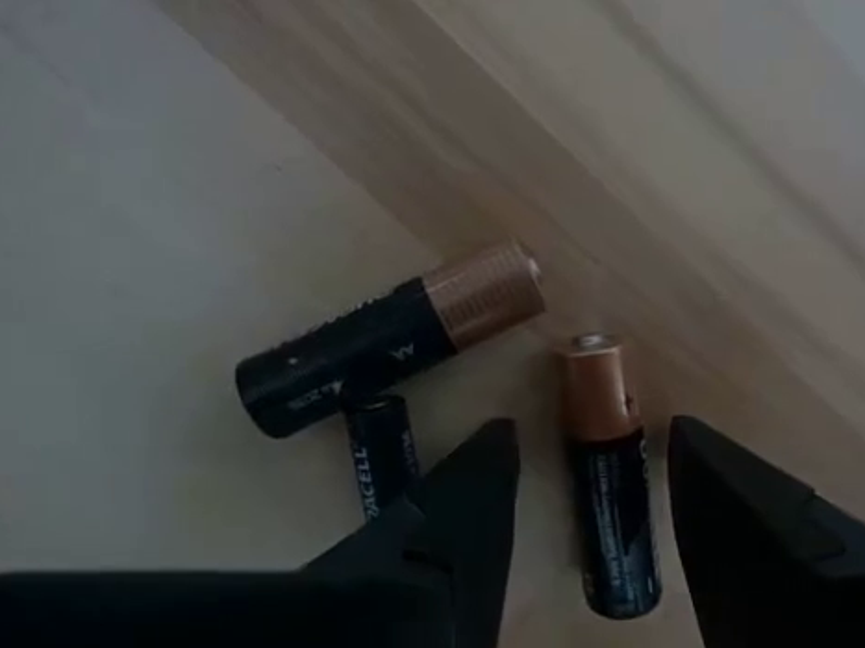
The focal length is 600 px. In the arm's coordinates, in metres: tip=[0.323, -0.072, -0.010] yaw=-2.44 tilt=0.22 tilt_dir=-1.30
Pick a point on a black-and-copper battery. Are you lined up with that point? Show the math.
Black-and-copper battery: at (608, 486)
Going straight down, the gripper lands at: (576, 439)
Offset right in the picture ≈ 0.003 m
Offset up in the picture ≈ -0.004 m
Picture right, in the arm's axes = (cos(yaw), sin(yaw)) = (cos(-2.44), sin(-2.44)) = (-0.764, -0.645)
Picture up, in the arm's axes = (-sin(yaw), cos(yaw)) = (0.645, -0.764)
Move = offset right × picture right + offset up × picture up = 0.003 × (-0.764, -0.645) + (-0.004) × (0.645, -0.764) = (-0.005, 0.001) m
Target = tip + move = (0.323, -0.072) + (-0.005, 0.001) = (0.318, -0.071) m
Distance to move = √((-0.005)² + 0.001²) = 0.005 m
Lined up (within 0.02 m)? 0.005 < 0.02, so yes
